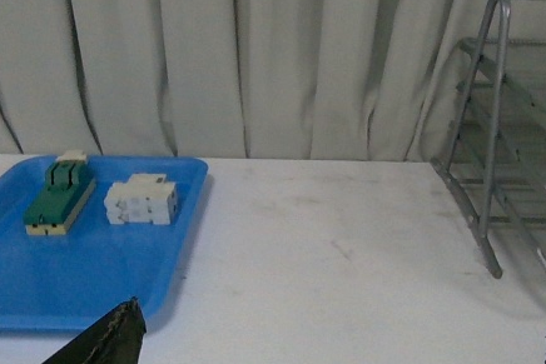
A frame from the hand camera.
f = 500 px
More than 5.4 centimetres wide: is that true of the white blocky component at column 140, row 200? Yes.
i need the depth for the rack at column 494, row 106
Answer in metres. 0.522 metres.
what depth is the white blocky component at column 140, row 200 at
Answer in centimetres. 58.3 centimetres.
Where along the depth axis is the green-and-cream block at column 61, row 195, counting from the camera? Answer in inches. 23.3 inches.
